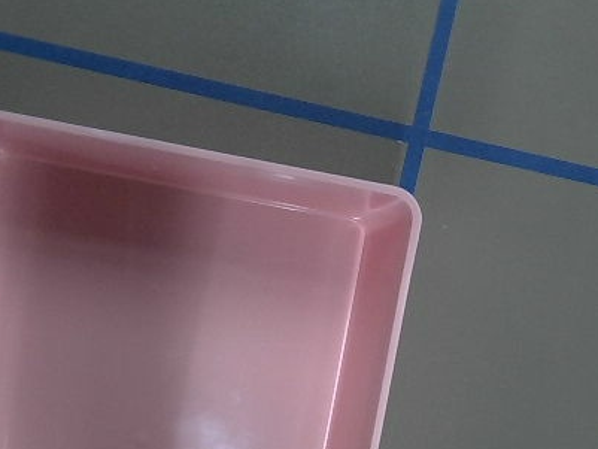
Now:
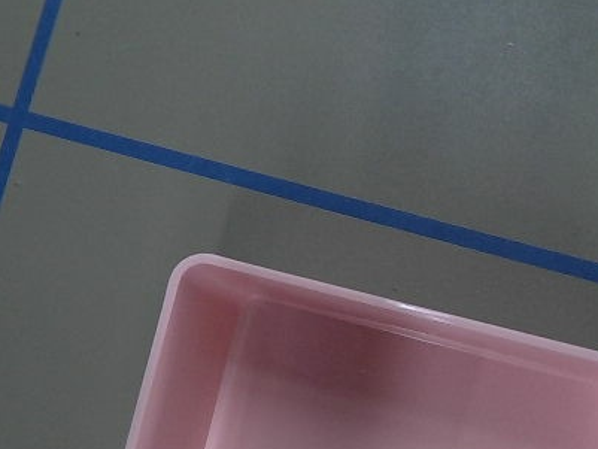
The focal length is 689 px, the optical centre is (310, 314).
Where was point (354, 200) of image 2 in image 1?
[92, 55]
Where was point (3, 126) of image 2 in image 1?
out of view
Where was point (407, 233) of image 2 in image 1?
[147, 85]
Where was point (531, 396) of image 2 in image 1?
[270, 230]
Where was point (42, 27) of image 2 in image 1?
out of view
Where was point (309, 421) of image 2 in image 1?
[69, 270]
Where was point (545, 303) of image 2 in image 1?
[277, 145]
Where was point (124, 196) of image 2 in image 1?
out of view
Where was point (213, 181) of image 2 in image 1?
out of view
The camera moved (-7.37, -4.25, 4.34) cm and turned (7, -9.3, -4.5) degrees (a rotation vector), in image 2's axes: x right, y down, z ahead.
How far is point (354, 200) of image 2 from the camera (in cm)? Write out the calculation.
In image 1: (92, 55)
Lens distortion: small
Corrected for the turn = (92, 55) rotated by (-7, 9.3, 4.5) degrees = (232, 144)
Disparity in x = 232 - 354 = -122 px
Pixels from centre = 232 - 310 = -78 px
Depth = (focal length * move right - pixels from centre * move ahead) / disparity = (689 * (-7.37) - (-78) * 4.34) / (-122) = (-5077.93 - (-338.52)) / (-122) = -4739.41 / (-122) = 38.8 cm
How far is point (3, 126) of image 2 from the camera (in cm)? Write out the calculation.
In image 1: out of view, so can't triangulate
Depth ~ 41.1 cm
